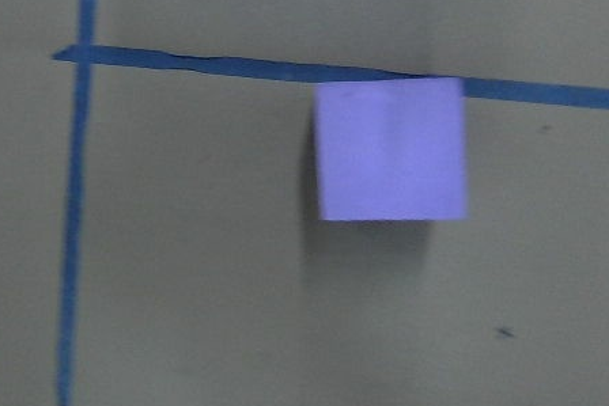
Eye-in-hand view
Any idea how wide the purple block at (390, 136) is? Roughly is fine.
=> 0.06 m
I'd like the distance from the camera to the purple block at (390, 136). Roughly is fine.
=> 0.27 m
